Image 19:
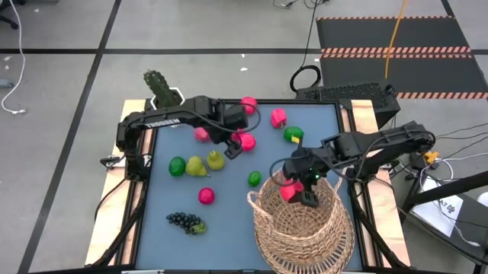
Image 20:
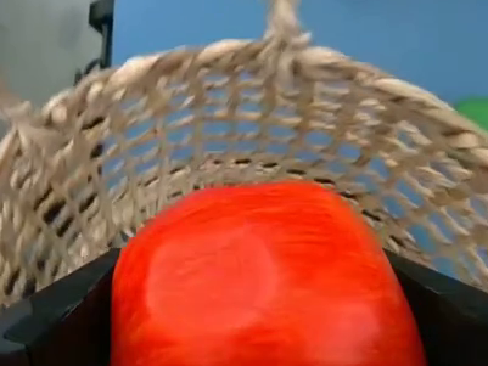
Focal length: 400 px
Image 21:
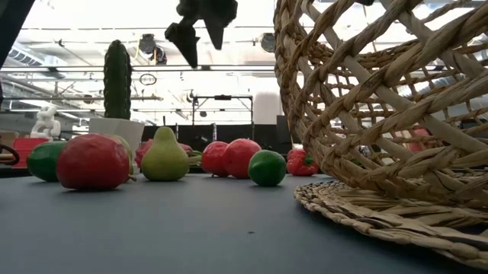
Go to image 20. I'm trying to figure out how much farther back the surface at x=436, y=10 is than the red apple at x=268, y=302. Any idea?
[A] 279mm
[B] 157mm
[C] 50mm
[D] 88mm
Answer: [A]
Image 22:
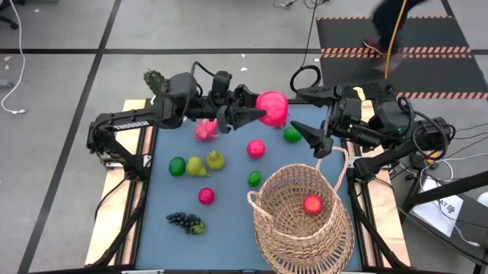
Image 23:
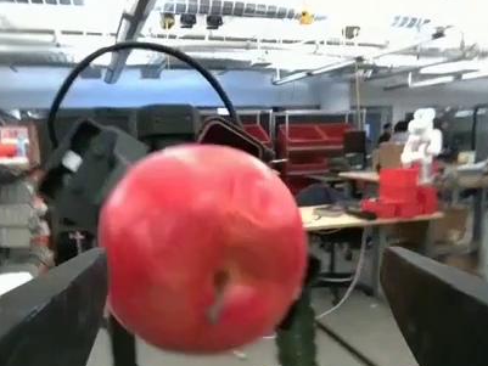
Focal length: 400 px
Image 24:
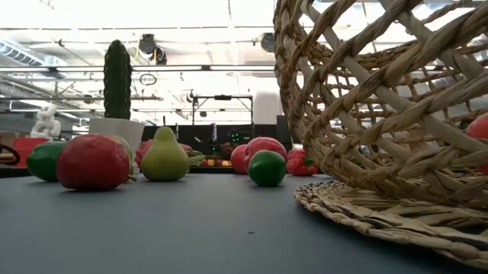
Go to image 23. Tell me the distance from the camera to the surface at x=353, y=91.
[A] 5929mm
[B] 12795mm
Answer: [A]
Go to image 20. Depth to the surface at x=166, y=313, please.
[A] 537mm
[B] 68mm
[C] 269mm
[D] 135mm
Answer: [B]
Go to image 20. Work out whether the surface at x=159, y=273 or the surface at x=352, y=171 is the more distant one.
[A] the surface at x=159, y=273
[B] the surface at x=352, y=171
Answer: [B]
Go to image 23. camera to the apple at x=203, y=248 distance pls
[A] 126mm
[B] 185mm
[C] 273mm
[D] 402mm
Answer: [A]
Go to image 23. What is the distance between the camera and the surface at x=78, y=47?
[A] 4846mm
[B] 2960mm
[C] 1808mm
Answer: [A]
